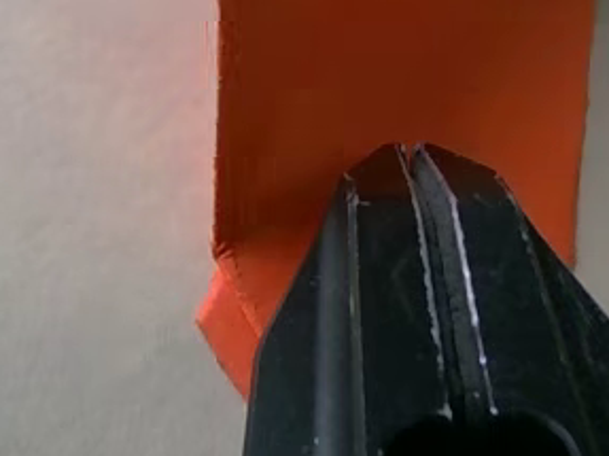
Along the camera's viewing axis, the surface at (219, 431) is 91 mm out.
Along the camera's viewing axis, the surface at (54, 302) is 96 mm out.
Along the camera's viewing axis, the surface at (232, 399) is 93 mm out.
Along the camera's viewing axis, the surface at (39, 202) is 102 mm out.
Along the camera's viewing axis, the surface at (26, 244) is 99 mm out.
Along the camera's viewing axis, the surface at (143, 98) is 110 mm out.
